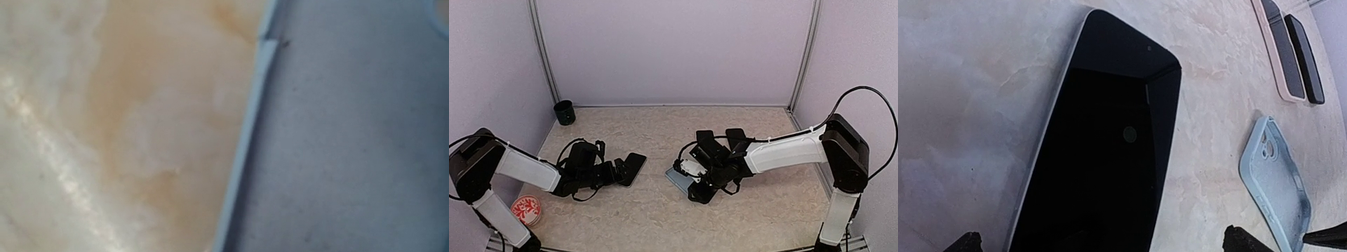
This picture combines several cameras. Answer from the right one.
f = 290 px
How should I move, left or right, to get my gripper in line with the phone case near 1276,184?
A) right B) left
A)
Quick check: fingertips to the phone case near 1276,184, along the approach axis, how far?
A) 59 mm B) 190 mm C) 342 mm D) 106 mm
D)
